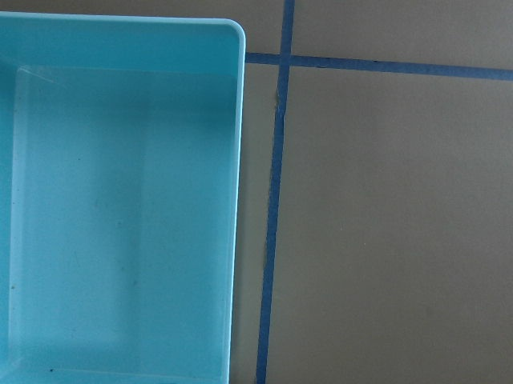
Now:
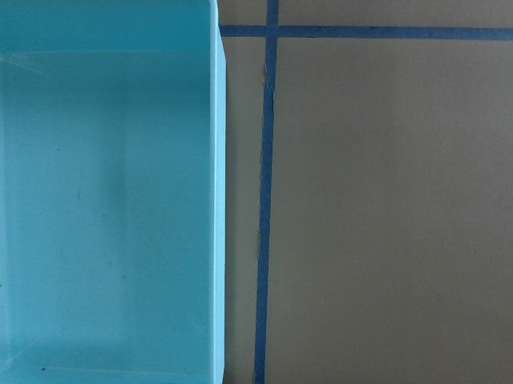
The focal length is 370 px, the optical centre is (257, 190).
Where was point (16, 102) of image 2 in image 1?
[40, 112]
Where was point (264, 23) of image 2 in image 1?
[278, 52]
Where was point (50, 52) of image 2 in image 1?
[75, 67]
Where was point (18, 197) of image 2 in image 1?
[37, 202]
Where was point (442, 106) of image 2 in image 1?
[437, 135]
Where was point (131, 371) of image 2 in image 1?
[137, 374]
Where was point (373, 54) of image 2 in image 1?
[375, 86]
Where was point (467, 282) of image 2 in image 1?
[455, 296]
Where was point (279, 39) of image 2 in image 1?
[291, 67]
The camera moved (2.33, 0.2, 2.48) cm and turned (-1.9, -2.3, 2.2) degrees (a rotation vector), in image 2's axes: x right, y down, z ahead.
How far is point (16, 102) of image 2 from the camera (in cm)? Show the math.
In image 1: (40, 112)
Lens distortion: small
Corrected for the turn = (40, 112) rotated by (1.9, 2.3, -2.2) degrees = (55, 109)
Shift in x = 55 - 16 = 39 px
Pixels from centre = 55 - 257 = -202 px
Depth = (focal length × move right - pixels from centre × move ahead) / shift = (370 × 2.33 - (-202) × 2.48) / 39 = (862.1 - (-500.96)) / 39 = 1363.06 / 39 = 35.0 cm
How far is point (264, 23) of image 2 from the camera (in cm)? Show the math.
In image 1: (278, 52)
Lens distortion: small
Corrected for the turn = (278, 52) rotated by (1.9, 2.3, -2.2) degrees = (288, 36)
Shift in x = 288 - 264 = 24 px
Pixels from centre = 288 - 257 = 31 px
Depth = (focal length × move right - pixels from centre × move ahead) / shift = (370 × 2.33 - 31 × 2.48) / 24 = (862.1 - 76.88) / 24 = 785.22 / 24 = 32.7 cm
